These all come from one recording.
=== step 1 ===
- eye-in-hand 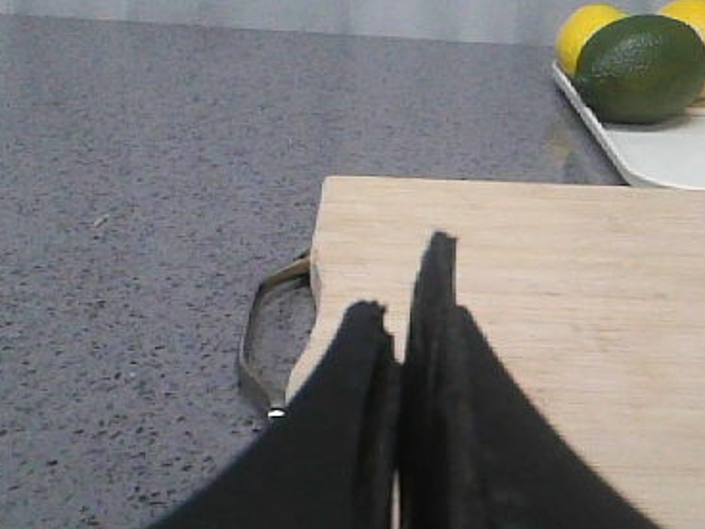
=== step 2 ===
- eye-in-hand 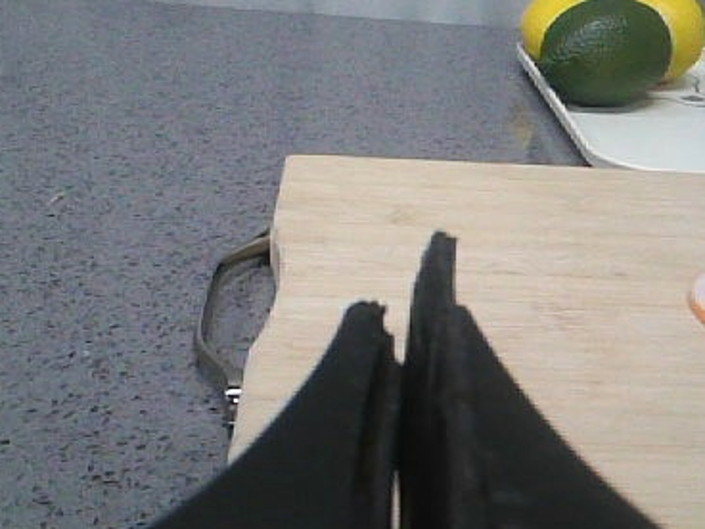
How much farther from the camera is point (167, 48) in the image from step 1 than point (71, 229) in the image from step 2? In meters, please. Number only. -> 0.314
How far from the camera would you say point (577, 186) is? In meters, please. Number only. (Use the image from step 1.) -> 0.422
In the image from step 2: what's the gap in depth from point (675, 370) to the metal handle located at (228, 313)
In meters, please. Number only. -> 0.049
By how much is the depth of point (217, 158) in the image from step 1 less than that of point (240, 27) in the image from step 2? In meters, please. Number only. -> 0.215
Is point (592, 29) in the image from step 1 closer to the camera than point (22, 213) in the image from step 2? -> no
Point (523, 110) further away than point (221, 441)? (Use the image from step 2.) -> yes
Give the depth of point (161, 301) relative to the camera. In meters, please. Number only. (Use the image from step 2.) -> 0.330
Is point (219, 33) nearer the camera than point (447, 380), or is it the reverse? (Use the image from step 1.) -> point (447, 380)
